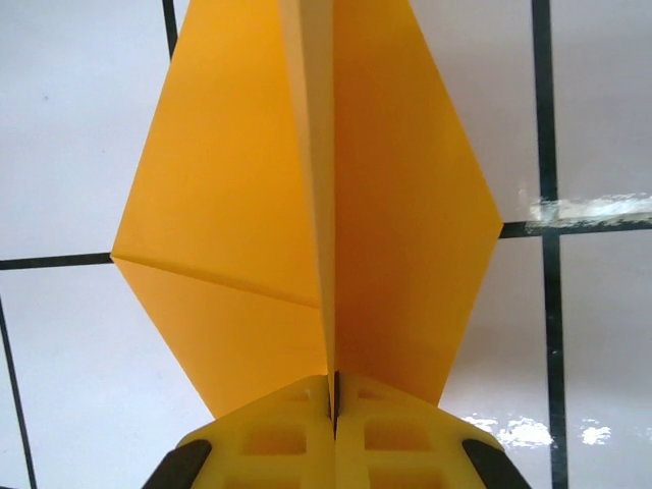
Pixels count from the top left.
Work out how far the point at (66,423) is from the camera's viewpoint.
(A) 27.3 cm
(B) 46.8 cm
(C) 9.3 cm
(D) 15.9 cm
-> D
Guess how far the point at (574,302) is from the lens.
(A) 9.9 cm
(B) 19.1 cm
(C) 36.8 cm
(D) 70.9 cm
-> A
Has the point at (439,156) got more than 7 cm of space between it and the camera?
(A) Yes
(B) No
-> A
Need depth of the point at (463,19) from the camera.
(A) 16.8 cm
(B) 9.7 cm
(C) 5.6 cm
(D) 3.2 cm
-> B
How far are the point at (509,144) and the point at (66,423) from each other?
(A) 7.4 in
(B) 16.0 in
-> A
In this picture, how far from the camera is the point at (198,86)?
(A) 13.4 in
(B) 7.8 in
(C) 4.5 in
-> C
